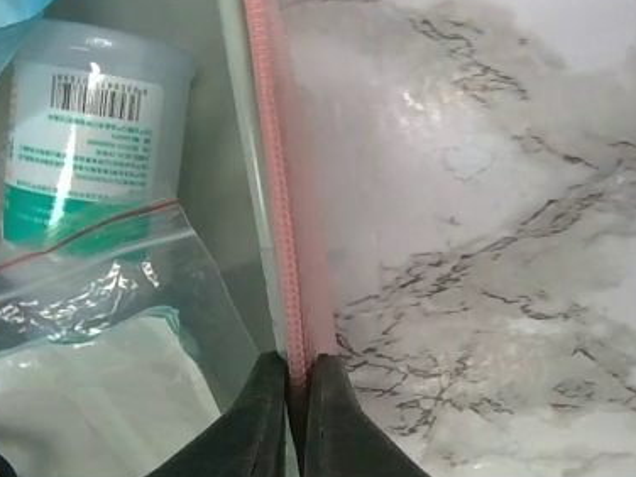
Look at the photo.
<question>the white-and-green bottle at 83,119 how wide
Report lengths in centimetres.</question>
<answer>Roughly 4.2 centimetres.</answer>
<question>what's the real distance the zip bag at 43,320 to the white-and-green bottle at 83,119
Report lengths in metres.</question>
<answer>They're about 0.052 metres apart.</answer>
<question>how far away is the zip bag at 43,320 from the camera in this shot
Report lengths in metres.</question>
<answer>Roughly 0.169 metres.</answer>
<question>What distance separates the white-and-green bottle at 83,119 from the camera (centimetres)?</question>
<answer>Its depth is about 16.2 centimetres.</answer>
